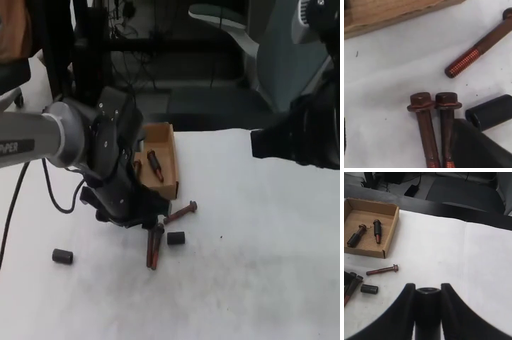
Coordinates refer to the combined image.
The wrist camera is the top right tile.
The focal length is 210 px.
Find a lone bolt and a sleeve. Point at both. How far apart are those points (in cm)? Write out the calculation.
Lone bolt: pixel (488, 42), depth: about 15.4 cm
Sleeve: pixel (492, 110), depth: about 14.7 cm
Gap in the image plane: about 4.8 cm
Depth gap = 15.4 - 14.7 = 0.7 cm
Straight-line distance = sqrt(gap in the image plane^2 + depth gap^2) = sqrt(4.8^2 + 0.7^2) = 4.9 cm
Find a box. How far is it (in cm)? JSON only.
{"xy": [388, 8], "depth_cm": 14.9}
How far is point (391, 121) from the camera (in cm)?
15.1
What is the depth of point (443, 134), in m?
0.15
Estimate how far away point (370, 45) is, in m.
0.15
